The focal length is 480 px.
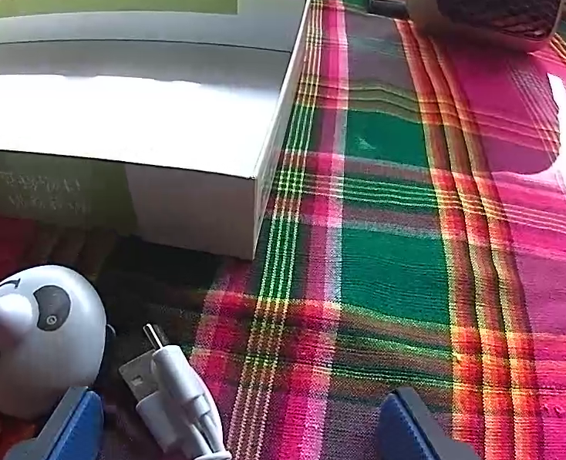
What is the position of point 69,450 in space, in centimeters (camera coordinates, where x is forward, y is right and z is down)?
(8.4, -4.4, 4.6)

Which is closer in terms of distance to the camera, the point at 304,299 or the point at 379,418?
the point at 379,418

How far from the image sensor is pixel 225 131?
0.196 m

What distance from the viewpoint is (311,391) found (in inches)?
4.88

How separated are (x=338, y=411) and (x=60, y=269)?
8.7 centimetres

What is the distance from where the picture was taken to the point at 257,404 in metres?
0.120

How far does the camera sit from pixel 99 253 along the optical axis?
14.9 centimetres

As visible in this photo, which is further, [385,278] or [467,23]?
[467,23]

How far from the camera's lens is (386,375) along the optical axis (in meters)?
0.128

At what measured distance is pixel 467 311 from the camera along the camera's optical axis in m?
0.145

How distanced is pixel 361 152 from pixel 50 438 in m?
0.159

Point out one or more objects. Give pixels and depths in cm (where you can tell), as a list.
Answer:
- tabletop cloth [473,236]: 16.7 cm
- box [195,213]: 14.0 cm
- cable [210,451]

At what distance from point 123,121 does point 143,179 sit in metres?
0.081

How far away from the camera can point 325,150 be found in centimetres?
19.6

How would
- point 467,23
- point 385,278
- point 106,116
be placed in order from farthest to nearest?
point 467,23, point 106,116, point 385,278

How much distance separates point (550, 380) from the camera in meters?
0.130

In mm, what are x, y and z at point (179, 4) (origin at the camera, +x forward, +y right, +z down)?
(235, -54, -125)

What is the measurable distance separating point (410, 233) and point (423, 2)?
0.192 m
